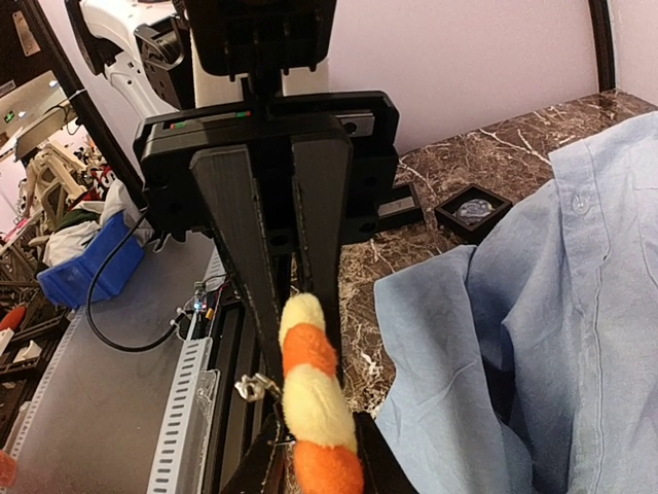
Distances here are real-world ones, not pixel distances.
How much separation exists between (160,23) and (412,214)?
13.67 inches

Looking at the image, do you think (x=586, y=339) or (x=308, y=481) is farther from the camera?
(x=586, y=339)

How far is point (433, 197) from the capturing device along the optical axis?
458 millimetres

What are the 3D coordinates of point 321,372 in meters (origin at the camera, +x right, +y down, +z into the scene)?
(0.000, 0.025, 0.069)

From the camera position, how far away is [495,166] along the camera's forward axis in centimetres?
45.6

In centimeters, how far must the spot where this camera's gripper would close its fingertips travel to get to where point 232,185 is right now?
7.5

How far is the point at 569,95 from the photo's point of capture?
21.74 inches

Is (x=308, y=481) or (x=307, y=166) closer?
(x=308, y=481)

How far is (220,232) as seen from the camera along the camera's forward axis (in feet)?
0.324

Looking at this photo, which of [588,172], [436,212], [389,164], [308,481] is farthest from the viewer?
[436,212]

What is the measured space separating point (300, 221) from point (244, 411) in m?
0.273

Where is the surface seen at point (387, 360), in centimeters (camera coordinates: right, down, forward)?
(6.0, 10.0, 29.8)

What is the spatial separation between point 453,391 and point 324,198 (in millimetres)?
145

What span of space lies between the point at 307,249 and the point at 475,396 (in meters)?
0.134

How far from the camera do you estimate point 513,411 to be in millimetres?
184

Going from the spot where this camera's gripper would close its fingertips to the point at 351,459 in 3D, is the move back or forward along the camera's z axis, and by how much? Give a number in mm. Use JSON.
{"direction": "back", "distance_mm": 35}

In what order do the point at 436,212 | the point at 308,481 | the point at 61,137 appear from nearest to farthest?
the point at 308,481, the point at 436,212, the point at 61,137

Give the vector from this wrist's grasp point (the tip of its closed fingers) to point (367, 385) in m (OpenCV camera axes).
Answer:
(0.041, 0.066, 0.192)

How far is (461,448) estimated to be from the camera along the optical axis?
0.163m

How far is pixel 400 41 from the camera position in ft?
1.678

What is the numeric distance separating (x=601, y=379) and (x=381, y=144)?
5.56 inches

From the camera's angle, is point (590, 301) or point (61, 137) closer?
point (590, 301)

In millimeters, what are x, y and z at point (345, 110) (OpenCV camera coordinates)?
(10, -51, 124)

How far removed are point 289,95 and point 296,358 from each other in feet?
0.310

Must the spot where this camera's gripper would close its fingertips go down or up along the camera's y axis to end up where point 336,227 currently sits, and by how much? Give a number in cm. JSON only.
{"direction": "up", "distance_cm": 5.8}

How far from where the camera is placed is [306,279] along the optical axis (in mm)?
99

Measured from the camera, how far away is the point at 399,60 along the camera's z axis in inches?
20.87
